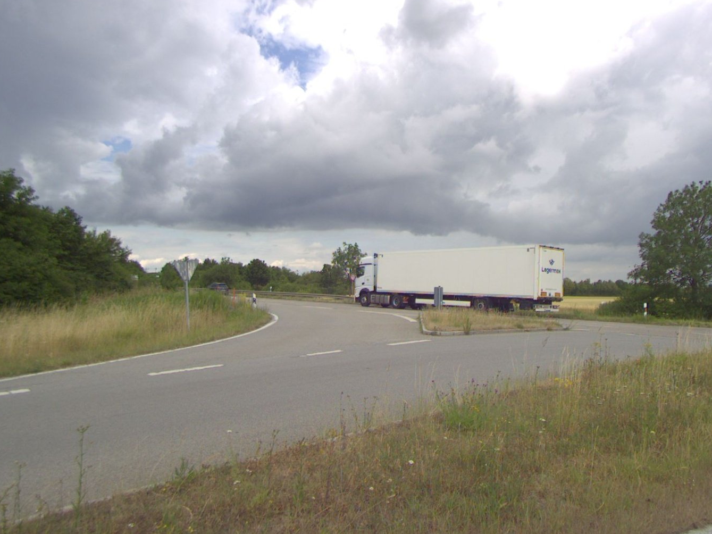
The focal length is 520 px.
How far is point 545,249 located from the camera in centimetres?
2820

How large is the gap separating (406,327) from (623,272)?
26.1 m

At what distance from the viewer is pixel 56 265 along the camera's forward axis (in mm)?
28234

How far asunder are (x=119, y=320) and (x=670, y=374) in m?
15.9

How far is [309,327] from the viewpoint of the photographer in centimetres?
1650

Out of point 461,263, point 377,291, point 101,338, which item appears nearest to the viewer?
point 101,338

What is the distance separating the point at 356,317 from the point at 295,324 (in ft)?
11.8

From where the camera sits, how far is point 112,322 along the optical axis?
53.5 ft

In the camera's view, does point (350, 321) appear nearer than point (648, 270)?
Yes

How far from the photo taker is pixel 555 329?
53.3 feet

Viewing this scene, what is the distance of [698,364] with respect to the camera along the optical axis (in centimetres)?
791

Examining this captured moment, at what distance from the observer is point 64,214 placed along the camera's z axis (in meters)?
33.9

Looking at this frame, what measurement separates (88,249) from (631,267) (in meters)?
36.6

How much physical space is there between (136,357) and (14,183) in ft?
72.9

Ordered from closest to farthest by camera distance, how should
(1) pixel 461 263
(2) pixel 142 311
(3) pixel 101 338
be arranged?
(3) pixel 101 338, (2) pixel 142 311, (1) pixel 461 263

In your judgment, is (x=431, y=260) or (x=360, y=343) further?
(x=431, y=260)

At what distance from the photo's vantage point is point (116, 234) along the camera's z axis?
125 ft

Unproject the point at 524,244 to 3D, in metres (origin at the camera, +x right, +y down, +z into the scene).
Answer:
(9.42, -1.22, 29.28)

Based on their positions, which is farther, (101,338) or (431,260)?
(431,260)

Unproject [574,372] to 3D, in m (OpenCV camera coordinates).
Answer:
(3.27, 1.52, 7.80)

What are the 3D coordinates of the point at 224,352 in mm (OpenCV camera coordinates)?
(-2775, 1726, 11001)

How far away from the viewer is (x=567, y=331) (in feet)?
51.0

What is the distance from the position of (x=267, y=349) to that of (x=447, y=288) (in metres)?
23.5
